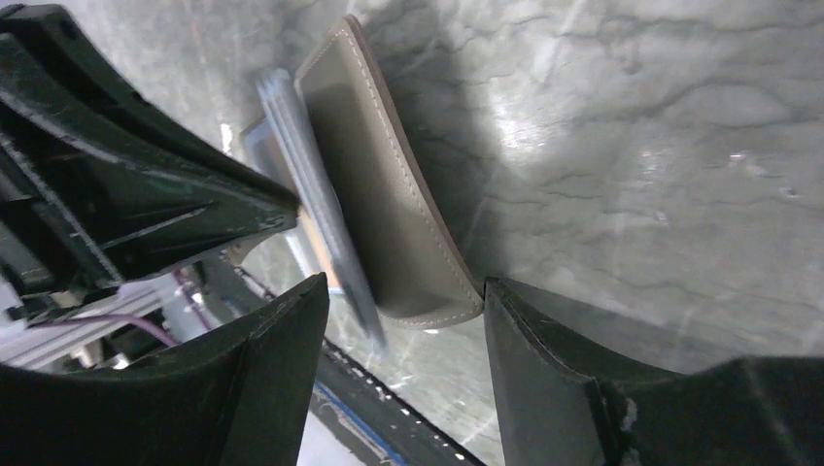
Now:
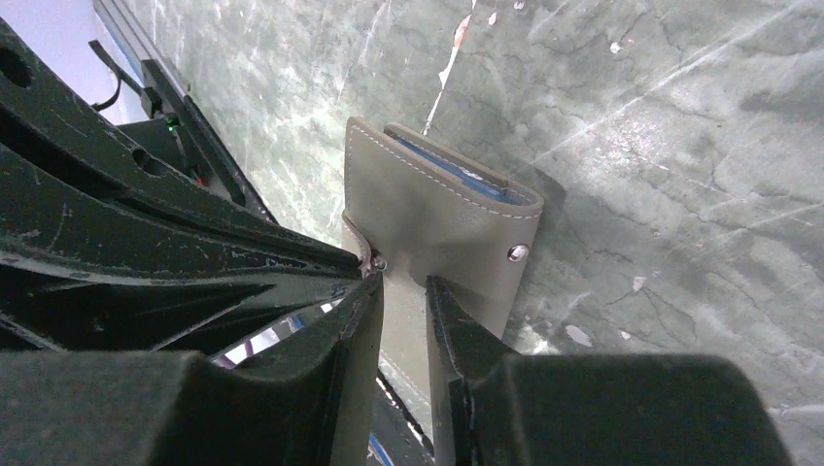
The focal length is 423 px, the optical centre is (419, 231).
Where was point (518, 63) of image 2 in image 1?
[211, 29]
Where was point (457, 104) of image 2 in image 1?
[211, 70]
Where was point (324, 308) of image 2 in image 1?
[254, 289]
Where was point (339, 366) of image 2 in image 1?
on the gripper
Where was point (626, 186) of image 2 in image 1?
[256, 52]
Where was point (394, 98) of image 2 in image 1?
[199, 91]
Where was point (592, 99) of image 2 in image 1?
[230, 22]
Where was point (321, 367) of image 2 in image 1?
on the gripper
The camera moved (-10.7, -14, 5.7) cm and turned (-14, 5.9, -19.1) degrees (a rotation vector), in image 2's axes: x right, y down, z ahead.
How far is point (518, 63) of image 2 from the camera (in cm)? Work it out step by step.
Match in image 1: (211, 29)
Lens distortion: small
With the camera's turn undone = (211, 29) rotated by (14, -5.9, 19.1) degrees = (226, -220)
Disparity in x = 226 − 518 = -292 px
Pixels from centre = 226 − 419 = -193 px
Depth = (focal length × move right − pixels from centre × move ahead) ÷ disparity = (423 × (-10.7) − (-193) × 5.7) ÷ (-292) = (-4526.1 − (-1100.1)) ÷ (-292) = -3426 ÷ (-292) = 11.7 cm
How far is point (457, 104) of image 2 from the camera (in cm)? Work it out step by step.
Match in image 1: (211, 70)
Lens distortion: small
With the camera's turn undone = (211, 70) rotated by (14, -5.9, 19.1) degrees = (214, -162)
Disparity in y = -162 − 104 = -266 px
Pixels from centre = -162 − 231 = -393 px
Depth = (focal length × move down − pixels from centre × move ahead) ÷ disparity = (423 × (-14) − (-393) × 5.7) ÷ (-266) = (-5922 − (-2240.1)) ÷ (-266) = -3681.9 ÷ (-266) = 13.8 cm
